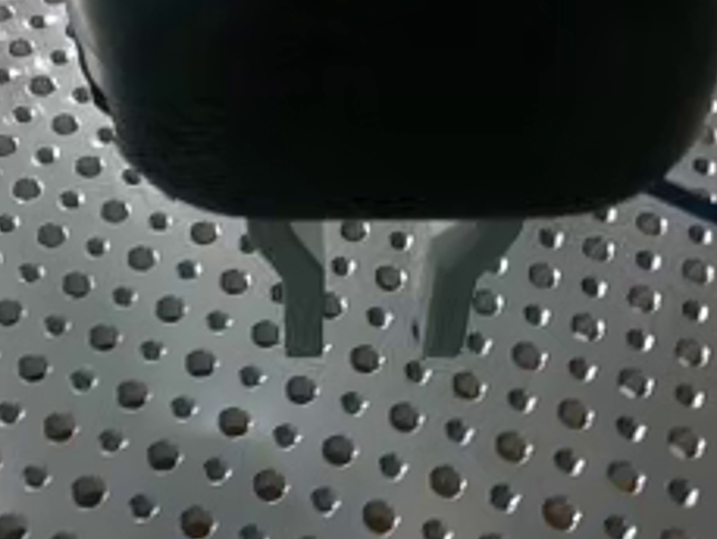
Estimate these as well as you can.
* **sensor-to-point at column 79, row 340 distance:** 255 millimeters
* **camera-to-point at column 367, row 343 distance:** 261 millimeters
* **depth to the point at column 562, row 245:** 286 millimeters
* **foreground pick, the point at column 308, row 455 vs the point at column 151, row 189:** the point at column 308, row 455
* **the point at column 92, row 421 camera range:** 241 millimeters
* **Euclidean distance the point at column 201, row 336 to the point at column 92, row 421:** 37 millimeters
